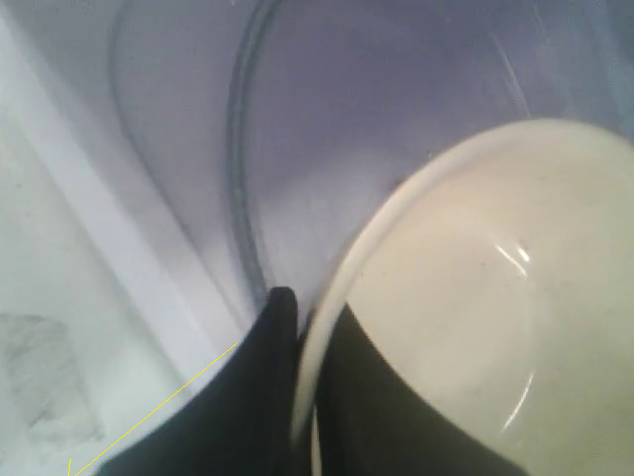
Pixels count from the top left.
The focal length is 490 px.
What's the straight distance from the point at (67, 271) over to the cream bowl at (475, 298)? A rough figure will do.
They're about 14 centimeters apart.

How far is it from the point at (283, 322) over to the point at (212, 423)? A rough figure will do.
I'd say 4 centimeters.

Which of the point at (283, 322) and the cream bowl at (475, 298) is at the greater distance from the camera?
The cream bowl at (475, 298), I'd say.

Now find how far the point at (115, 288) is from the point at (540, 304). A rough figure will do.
roughly 15 centimeters

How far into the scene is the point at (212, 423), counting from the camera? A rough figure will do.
About 7 centimeters.

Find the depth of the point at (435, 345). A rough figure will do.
About 16 centimeters from the camera.

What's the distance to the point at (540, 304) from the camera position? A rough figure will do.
It's roughly 16 centimeters from the lens.

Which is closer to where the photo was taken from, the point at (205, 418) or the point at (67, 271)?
The point at (205, 418) is the nearer one.

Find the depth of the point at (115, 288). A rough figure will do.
It's roughly 19 centimeters from the lens.

